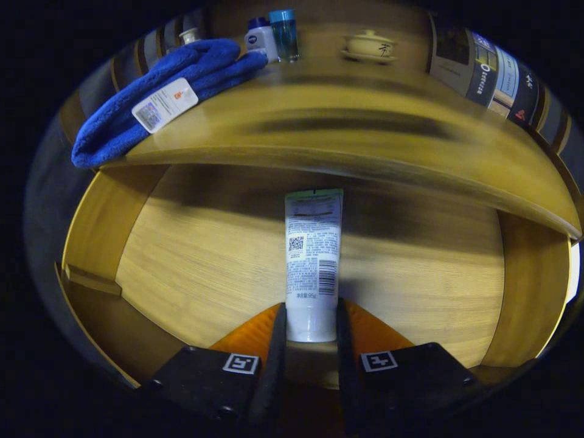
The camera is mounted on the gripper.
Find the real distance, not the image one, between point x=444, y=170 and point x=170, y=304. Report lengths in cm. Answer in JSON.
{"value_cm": 25.7}
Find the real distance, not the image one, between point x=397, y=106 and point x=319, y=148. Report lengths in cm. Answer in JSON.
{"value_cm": 6.8}
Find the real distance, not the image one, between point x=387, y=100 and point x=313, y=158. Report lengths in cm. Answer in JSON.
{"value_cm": 7.7}
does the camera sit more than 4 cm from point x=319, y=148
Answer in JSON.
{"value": true}
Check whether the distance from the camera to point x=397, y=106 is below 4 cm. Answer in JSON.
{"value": false}
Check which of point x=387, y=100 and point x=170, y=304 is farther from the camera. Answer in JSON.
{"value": "point x=170, y=304"}
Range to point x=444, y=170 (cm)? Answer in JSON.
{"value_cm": 5.7}
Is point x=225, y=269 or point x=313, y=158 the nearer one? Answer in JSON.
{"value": "point x=313, y=158"}
